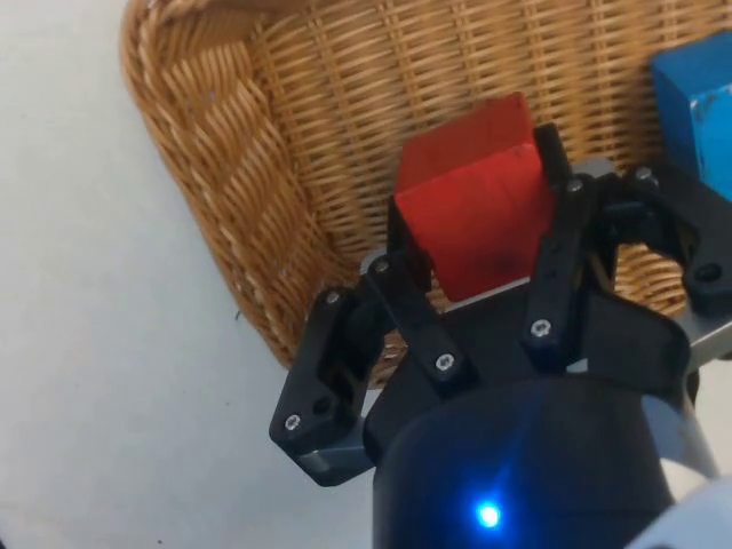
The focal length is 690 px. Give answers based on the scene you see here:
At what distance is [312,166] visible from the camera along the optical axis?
1.015 ft

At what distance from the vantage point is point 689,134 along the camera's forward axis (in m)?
0.244

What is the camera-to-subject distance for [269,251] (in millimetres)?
299

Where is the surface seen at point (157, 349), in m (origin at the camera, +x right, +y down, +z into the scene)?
(-0.119, 0.035, 0.395)

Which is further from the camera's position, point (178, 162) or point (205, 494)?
point (205, 494)

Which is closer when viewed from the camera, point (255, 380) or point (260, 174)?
point (260, 174)

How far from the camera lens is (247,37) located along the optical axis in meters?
0.283

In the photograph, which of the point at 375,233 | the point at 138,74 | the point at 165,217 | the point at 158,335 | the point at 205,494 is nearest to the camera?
the point at 138,74

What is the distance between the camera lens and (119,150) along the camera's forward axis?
0.331 meters

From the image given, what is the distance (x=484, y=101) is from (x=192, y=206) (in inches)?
4.96

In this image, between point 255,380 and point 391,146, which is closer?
point 391,146

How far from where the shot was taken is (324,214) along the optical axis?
32.2 centimetres

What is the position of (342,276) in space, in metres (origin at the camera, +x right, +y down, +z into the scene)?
(-0.013, -0.005, 0.337)

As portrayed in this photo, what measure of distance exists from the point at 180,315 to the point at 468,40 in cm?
20.9

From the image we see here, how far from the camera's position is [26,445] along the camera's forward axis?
0.445 meters

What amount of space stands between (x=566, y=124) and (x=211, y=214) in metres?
0.151

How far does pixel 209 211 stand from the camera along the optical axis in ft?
0.887

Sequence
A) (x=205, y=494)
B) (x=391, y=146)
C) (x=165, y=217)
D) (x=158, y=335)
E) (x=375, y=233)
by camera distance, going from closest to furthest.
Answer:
(x=391, y=146)
(x=375, y=233)
(x=165, y=217)
(x=158, y=335)
(x=205, y=494)

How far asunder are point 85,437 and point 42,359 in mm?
62

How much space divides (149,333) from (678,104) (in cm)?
28.6

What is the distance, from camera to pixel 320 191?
315mm

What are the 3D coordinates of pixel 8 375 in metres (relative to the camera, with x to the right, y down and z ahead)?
(-0.212, 0.052, 0.414)

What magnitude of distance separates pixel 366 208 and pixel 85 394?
21.9 centimetres
